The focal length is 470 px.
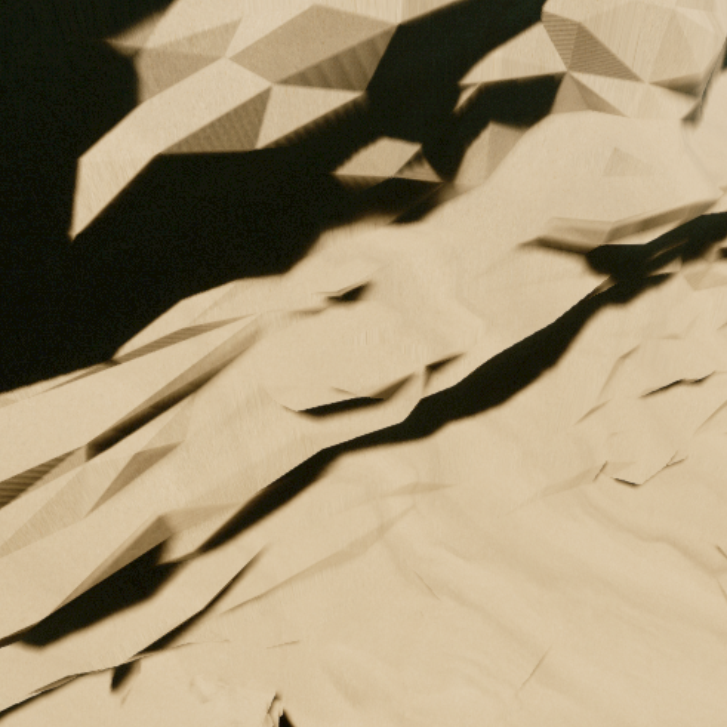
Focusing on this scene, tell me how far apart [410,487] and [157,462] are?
384 cm

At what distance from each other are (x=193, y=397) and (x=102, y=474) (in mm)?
1169

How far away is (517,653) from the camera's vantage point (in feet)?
26.3

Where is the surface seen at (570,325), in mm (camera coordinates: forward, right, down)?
(7181, 3298, -625)

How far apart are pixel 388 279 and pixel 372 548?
15.6ft

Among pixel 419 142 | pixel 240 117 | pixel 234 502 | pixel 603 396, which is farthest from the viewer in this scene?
pixel 603 396

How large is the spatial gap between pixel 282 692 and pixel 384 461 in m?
4.28

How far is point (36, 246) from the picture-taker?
13.4ft

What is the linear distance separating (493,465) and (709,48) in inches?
258

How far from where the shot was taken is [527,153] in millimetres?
5123

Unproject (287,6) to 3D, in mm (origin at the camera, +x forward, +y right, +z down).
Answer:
(3419, -556, -2684)

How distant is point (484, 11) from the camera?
384 centimetres

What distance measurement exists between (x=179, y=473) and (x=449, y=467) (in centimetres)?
420

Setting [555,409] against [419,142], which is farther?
[555,409]

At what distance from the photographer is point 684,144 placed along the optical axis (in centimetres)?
538

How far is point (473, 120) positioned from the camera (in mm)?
4664

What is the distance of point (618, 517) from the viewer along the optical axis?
359 inches

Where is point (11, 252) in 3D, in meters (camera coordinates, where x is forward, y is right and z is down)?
(4.06, -2.82, -0.92)

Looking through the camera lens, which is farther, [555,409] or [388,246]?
[555,409]

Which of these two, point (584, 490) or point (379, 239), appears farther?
point (584, 490)

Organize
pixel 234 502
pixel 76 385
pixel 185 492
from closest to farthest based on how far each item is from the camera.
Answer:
pixel 76 385, pixel 185 492, pixel 234 502

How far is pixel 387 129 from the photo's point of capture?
444 cm

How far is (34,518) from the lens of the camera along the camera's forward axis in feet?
18.0
